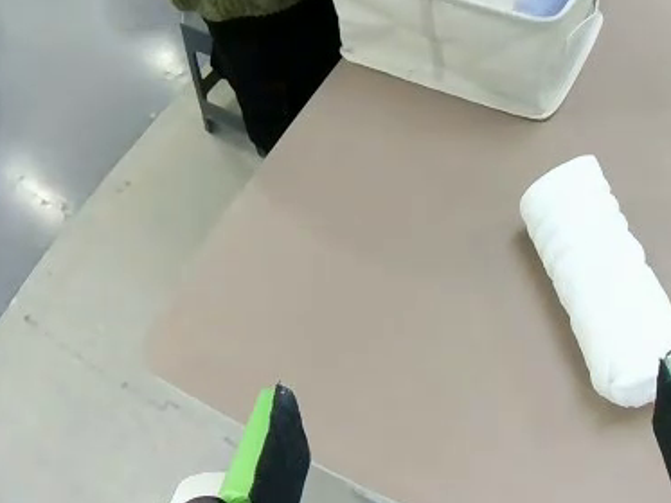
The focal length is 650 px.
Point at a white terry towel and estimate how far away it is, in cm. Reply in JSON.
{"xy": [625, 326], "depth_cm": 49.0}
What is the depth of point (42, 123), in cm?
206.6
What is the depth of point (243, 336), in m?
0.59
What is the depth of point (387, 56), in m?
0.75
